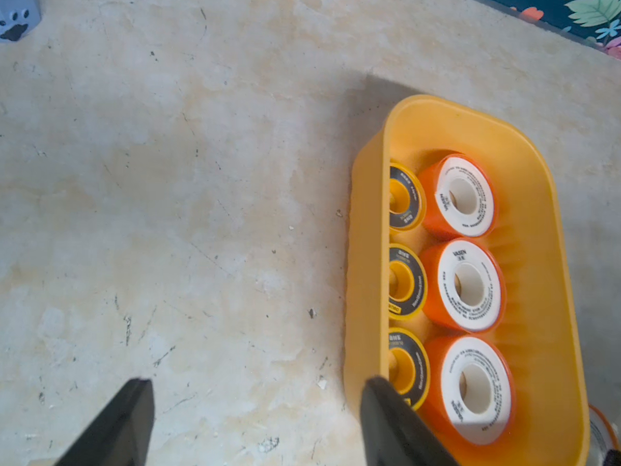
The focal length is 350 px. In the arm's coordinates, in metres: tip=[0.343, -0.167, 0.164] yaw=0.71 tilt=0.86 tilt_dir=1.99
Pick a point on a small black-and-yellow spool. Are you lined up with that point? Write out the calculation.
Small black-and-yellow spool: pixel (409, 281)
Spot straight below the gripper: (192, 356)
Error right in the image ≈ 0.160 m
Error up in the image ≈ 0.048 m
Image right, in the arm's axes = (cos(yaw), sin(yaw)) = (cos(0.71), sin(0.71)) = (0.758, 0.652)
Image up, in the arm's axes = (-sin(yaw), cos(yaw)) = (-0.652, 0.758)
Move = error right × image right + error up × image up = 0.160 × (0.758, 0.652) + 0.048 × (-0.652, 0.758) = (0.090, 0.141) m
New position = tip + move = (0.343, -0.167) + (0.090, 0.141) = (0.433, -0.026) m
Length of the move = √(0.090² + 0.141²) = 0.167 m
Lined up (within 0.02 m)? 0.167 ≥ 0.02, so no
